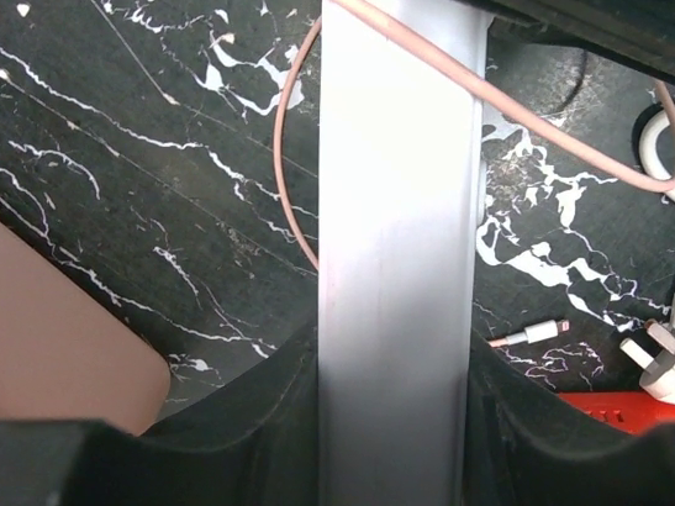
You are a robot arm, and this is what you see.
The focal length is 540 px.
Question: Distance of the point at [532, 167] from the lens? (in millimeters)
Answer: 221

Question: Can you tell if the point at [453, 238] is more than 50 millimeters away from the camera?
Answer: Yes.

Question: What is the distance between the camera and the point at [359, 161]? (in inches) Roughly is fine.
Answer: 4

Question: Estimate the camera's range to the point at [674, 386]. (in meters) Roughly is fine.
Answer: 0.21

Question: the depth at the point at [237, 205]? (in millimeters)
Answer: 238

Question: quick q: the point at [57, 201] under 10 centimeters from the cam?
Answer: No.

